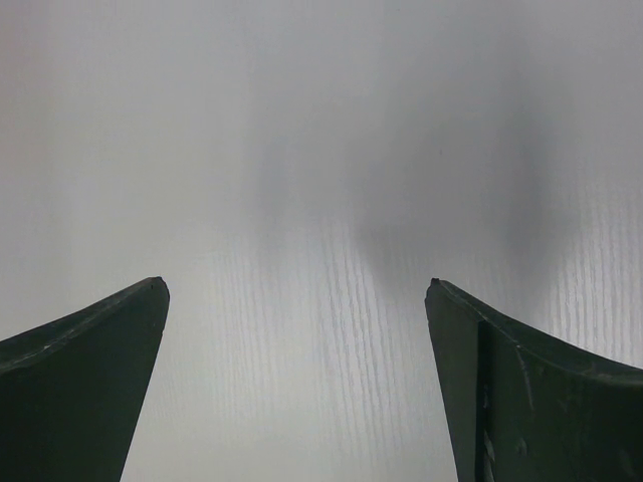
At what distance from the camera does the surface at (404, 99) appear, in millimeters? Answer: 210 mm
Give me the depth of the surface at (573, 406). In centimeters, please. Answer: 6.4 cm
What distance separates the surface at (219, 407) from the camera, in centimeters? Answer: 26.9 cm
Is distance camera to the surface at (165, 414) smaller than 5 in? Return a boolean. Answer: false
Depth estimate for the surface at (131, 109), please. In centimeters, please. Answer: 28.2 cm
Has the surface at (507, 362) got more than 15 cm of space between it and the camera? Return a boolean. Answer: false
